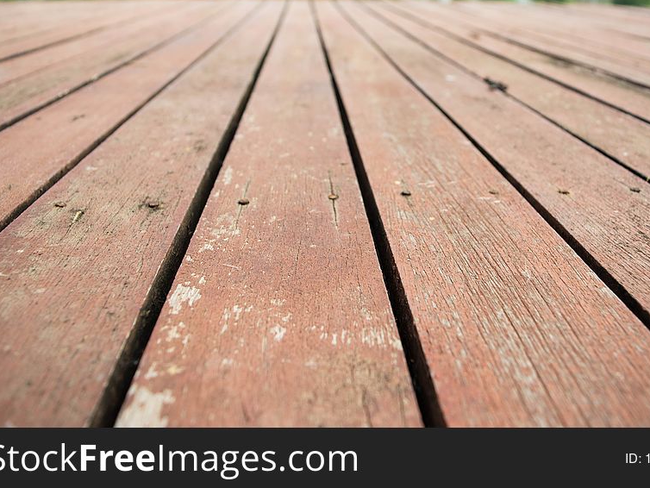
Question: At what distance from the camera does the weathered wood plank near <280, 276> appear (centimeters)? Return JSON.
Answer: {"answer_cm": 59}

